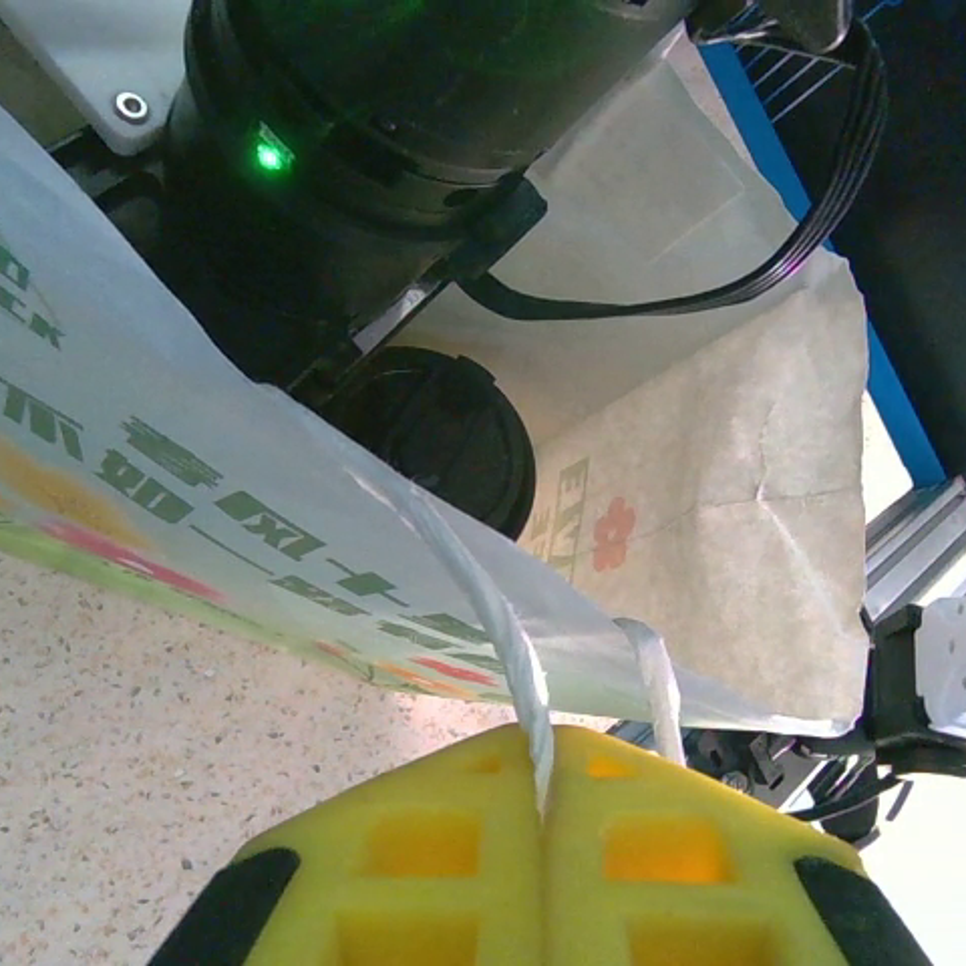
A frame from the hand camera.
Need the left-right offset of the takeout coffee near (443, 435) wrt the fingertips. (in centimeters) Roughly is fine. Answer in JSON. Count left as positive.
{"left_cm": 3}
What's the camera depth reading for the takeout coffee near (443, 435) (centimeters)? Roughly is fine. Answer in JSON.
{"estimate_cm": 26}
